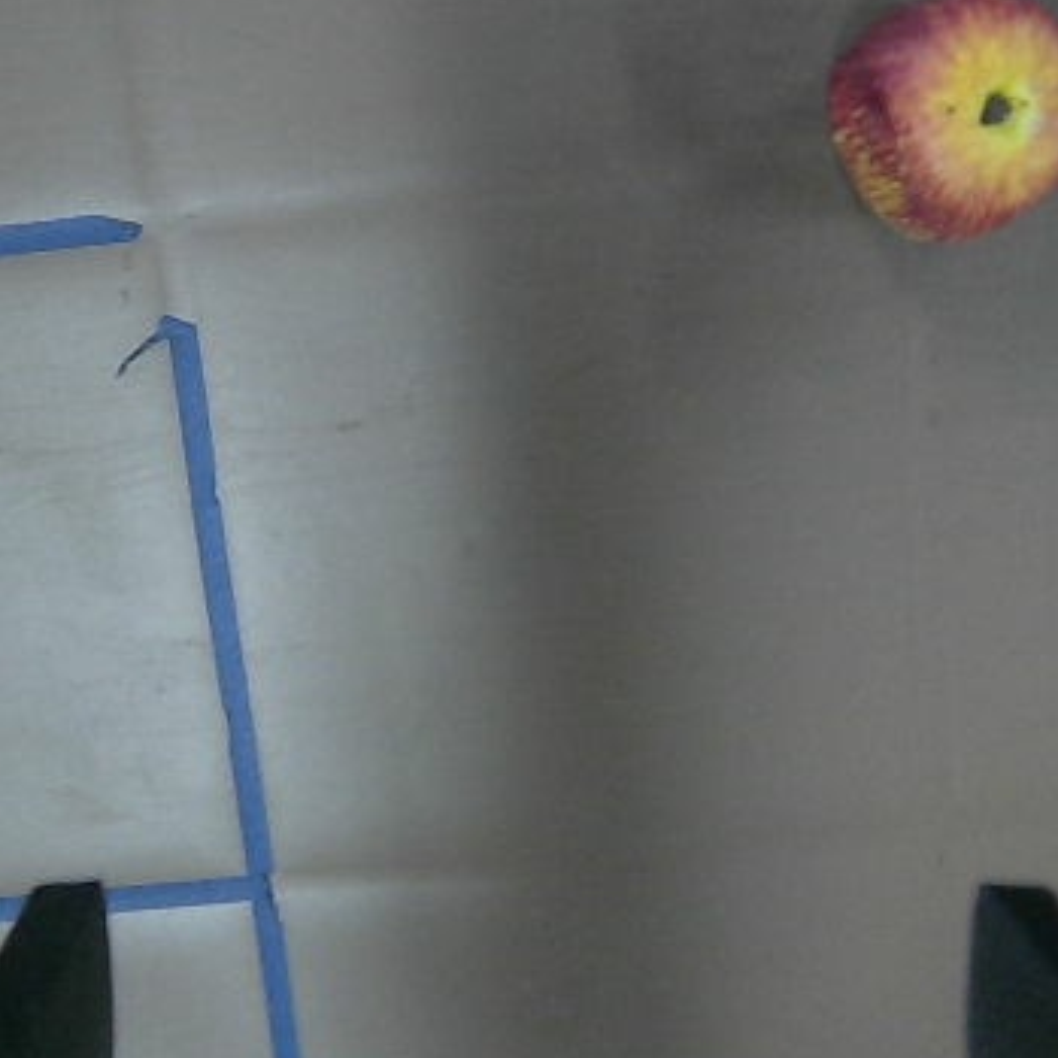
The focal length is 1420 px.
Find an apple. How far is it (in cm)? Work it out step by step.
Position in the image: (962, 98)
Edges: (913, 8), (1017, 217)
Span in pixels = √((1017 - 913)² + (217 - 8)²) = 233 px
True span ≈ 6.5 cm
Distance from the camera = focal length × true span / span in pixels = 1420 × 6.5 / 233 = 39.6 cm
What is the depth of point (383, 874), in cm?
50.5
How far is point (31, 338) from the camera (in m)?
0.466
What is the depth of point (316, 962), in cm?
51.3
